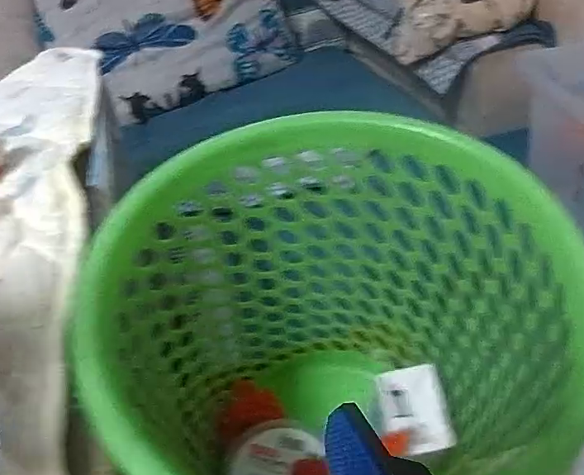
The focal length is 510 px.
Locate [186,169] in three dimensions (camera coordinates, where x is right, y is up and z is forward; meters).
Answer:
(-0.063, 0.041, 0.303)

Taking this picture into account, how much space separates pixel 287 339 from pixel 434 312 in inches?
5.29

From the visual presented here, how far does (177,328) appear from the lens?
317 mm

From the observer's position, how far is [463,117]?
0.888 metres

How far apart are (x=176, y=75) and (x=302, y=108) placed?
1.014 ft

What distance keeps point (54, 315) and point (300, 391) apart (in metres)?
0.271

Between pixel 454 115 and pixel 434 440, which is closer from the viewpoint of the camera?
pixel 434 440

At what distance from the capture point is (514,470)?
0.587 feet

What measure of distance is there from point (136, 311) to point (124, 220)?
5.1 centimetres

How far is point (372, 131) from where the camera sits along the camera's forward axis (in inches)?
13.01

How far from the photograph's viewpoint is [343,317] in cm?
43.5

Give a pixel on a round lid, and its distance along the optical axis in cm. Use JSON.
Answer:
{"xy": [277, 470], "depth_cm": 33.5}

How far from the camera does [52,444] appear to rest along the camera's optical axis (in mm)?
176

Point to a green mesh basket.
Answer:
(339, 206)

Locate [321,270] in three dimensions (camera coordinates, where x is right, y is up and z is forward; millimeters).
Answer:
(24, -26, 402)

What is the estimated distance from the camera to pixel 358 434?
4.02 inches

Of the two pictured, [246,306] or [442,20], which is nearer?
[246,306]

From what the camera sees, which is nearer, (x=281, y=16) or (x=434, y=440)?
(x=434, y=440)

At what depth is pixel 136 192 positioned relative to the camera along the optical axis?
285mm

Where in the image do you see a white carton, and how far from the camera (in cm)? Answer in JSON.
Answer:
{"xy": [414, 404], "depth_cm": 33.0}
